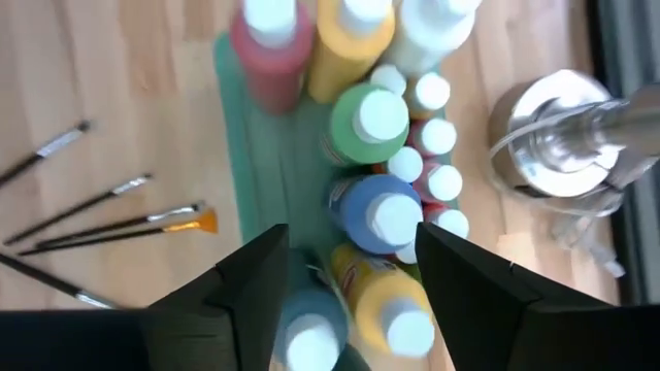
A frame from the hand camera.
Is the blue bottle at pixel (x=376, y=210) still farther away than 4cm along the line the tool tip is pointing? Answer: Yes
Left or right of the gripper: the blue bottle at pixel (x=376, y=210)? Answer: Right, as far as I can tell.
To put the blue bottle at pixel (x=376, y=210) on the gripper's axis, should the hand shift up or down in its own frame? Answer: Go down.
